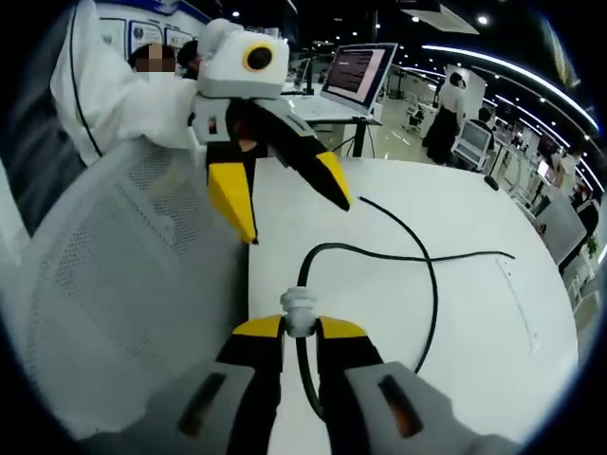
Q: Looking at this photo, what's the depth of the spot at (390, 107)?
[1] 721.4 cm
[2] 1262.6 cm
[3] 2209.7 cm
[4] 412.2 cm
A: [4] 412.2 cm
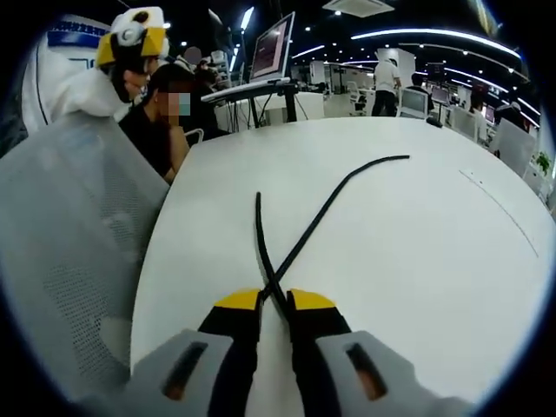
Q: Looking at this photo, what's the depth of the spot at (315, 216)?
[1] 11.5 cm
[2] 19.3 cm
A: [2] 19.3 cm
